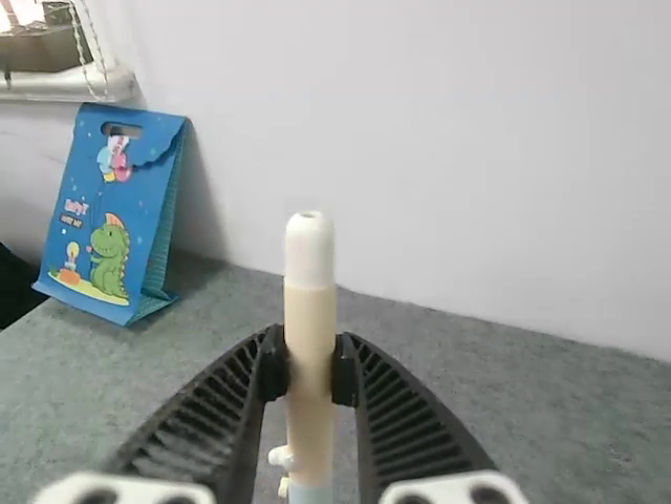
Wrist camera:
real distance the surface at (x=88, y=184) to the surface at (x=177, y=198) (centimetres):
11.3
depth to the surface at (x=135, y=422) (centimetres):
48.8
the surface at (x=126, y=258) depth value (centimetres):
61.1
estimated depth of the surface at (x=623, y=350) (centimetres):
45.2
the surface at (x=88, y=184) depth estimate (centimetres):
62.8
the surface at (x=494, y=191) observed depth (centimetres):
46.3
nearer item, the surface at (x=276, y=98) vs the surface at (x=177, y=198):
surface at (x=276, y=98)
